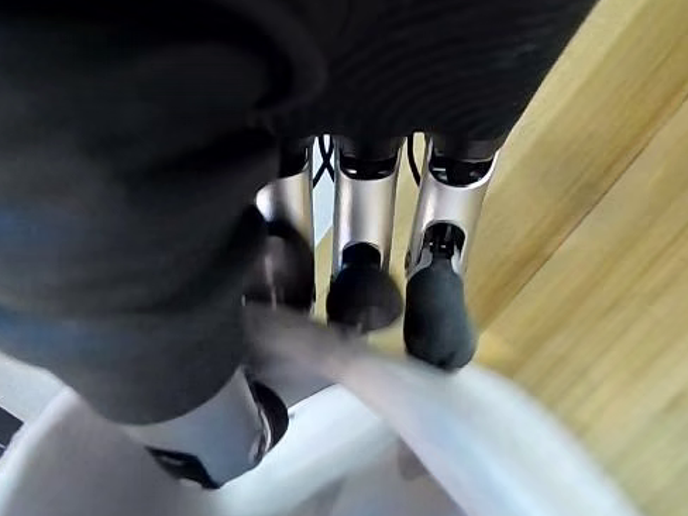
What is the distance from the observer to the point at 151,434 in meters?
0.06

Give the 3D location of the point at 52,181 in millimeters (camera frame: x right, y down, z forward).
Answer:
(-27, -7, 38)

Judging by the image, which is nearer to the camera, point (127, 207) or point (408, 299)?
point (127, 207)

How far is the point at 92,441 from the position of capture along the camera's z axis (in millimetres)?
89

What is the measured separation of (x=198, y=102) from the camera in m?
0.05

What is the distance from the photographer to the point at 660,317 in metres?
0.12

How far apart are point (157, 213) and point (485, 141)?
73 millimetres

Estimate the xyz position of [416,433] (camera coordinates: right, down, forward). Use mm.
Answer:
(16, 40, 94)

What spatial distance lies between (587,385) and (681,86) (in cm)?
9.4

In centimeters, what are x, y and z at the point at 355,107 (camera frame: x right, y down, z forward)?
(0.2, -2.4, 7.1)

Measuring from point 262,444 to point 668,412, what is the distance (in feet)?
0.38

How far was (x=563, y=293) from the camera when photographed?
0.13m

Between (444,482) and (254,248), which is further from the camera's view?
(444,482)

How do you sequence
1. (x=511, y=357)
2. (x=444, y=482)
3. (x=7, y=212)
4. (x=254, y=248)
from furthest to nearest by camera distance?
1. (x=511, y=357)
2. (x=444, y=482)
3. (x=254, y=248)
4. (x=7, y=212)

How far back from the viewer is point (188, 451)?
0.228 ft

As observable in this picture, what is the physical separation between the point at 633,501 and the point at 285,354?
0.11 m

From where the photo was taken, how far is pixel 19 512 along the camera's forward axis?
7.7 centimetres

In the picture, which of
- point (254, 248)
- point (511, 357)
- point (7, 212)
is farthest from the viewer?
point (511, 357)

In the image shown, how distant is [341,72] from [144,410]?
5.6 cm

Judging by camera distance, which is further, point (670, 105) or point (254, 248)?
point (670, 105)

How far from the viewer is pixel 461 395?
0.10 m

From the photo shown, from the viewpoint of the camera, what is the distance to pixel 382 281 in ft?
0.38

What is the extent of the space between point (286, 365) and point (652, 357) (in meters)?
0.10
